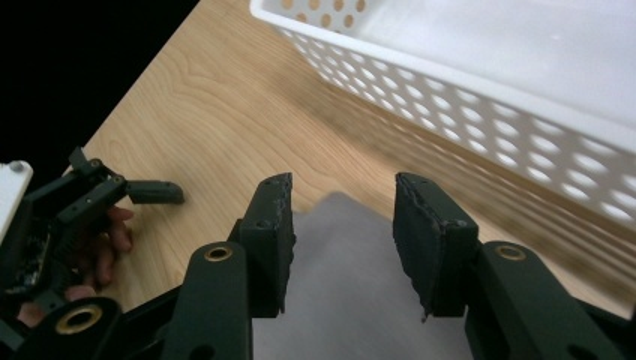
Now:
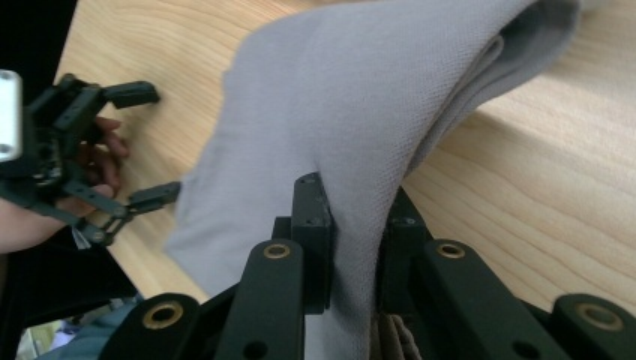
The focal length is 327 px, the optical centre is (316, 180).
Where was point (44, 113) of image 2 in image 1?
[52, 199]
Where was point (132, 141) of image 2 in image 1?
[141, 235]
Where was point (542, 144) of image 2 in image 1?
out of view
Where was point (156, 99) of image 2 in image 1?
[181, 201]
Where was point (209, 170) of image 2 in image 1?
hidden
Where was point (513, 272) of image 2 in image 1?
out of view
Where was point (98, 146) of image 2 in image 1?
[101, 234]
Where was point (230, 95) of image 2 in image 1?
hidden
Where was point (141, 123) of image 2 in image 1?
[158, 219]
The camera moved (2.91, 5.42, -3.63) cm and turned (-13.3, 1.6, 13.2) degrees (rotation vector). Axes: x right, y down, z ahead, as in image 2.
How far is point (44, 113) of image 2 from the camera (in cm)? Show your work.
Same point in image 1: (52, 199)
Lens distortion: small
Corrected for the turn = (52, 199) rotated by (13.3, -1.6, -13.2) degrees = (42, 185)
Parallax in y = 185 − 113 = 72 px
Pixels from centre = 185 − 180 = 5 px
Depth = (focal length × move down − pixels from centre × move ahead) / parallax = (327 × 5.42 − 5 × (-3.63)) / 72 = (1772.34 − (-18.15)) / 72 = 1790.49 / 72 = 24.9 cm
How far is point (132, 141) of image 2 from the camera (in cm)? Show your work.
Same point in image 1: (141, 235)
Lens distortion: small
Corrected for the turn = (141, 235) rotated by (13.3, -1.6, -13.2) degrees = (142, 199)
Parallax in y = 199 − 141 = 58 px
Pixels from centre = 199 − 180 = 19 px
Depth = (focal length × move down − pixels from centre × move ahead) / parallax = (327 × 5.42 − 19 × (-3.63)) / 58 = (1772.34 − (-68.97)) / 58 = 1841.31 / 58 = 31.7 cm
